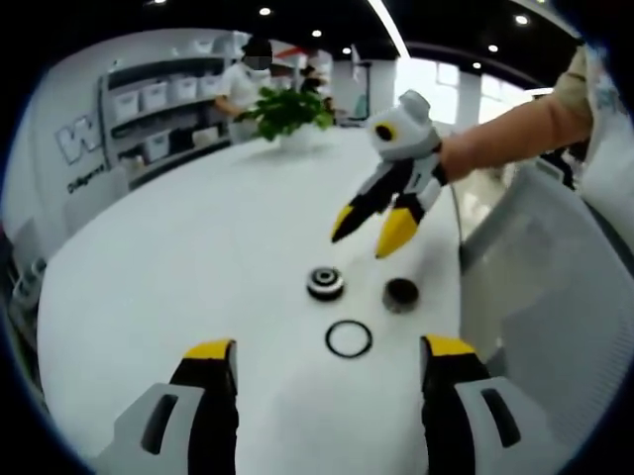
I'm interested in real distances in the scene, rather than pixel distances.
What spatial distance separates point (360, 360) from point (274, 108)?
81.7cm

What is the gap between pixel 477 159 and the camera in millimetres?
219

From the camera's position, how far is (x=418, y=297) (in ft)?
0.76

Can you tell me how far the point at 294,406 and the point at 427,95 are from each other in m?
5.31

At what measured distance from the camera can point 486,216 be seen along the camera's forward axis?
267mm

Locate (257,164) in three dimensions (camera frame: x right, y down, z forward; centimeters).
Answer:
(-24.8, -29.3, 71.6)

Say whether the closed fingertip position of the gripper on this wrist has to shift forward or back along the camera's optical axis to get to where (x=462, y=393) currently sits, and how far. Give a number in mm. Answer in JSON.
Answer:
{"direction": "back", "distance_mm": 68}

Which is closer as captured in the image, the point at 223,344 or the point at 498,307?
the point at 223,344

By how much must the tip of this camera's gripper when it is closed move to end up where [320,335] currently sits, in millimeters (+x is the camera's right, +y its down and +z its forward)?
(-7, 35, 84)

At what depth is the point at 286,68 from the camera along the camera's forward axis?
249.0 centimetres

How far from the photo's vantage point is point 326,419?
0.13 metres

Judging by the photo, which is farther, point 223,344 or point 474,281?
point 474,281

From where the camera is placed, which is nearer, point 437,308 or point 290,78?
point 437,308

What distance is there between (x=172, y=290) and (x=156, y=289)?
0.04 metres

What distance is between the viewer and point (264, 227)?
1.189 feet

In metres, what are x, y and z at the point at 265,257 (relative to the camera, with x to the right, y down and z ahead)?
(-0.084, 0.021, 0.297)

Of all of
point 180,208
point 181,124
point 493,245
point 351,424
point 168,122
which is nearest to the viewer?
point 351,424

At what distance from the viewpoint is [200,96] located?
1.51 meters

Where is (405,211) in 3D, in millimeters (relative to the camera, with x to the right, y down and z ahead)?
(74, -29, 180)

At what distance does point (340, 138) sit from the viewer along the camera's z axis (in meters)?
1.15

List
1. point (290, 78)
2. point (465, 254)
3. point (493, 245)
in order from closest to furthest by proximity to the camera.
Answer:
point (493, 245) < point (465, 254) < point (290, 78)

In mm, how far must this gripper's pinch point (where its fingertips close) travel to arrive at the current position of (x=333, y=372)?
80

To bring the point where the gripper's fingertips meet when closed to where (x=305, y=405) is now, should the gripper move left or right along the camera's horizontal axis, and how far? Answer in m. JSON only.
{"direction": "left", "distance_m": 0.019}

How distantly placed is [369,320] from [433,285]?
0.339 ft

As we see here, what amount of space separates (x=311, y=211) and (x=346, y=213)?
0.18 meters

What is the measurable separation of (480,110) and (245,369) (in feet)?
18.28

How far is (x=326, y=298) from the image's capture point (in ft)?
0.75
